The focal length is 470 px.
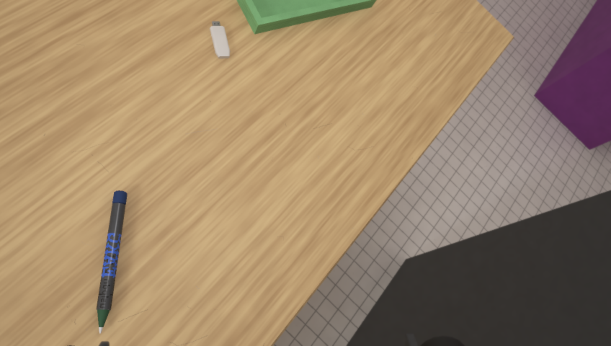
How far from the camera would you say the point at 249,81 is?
0.465 meters

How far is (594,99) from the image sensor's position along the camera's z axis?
149.8 centimetres

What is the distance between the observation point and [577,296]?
1.926 feet

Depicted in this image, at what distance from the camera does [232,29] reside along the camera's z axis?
0.479m

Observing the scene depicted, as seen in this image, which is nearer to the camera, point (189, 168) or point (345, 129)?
point (189, 168)

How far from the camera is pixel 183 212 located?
0.397 metres

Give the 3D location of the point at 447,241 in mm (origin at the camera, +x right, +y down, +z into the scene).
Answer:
(393, 190, 1289)

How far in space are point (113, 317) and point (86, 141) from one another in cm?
14.5

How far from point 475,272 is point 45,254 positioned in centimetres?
72.8

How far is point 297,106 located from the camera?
1.556 ft

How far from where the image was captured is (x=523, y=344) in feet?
1.966

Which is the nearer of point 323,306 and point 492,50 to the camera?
point 492,50

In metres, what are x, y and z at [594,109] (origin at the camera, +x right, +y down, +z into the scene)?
(0.940, -0.208, 1.520)

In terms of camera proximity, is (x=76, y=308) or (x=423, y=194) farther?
(x=423, y=194)

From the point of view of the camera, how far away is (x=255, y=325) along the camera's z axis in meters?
0.386

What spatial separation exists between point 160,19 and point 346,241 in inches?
10.98

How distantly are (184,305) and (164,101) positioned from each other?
0.182m
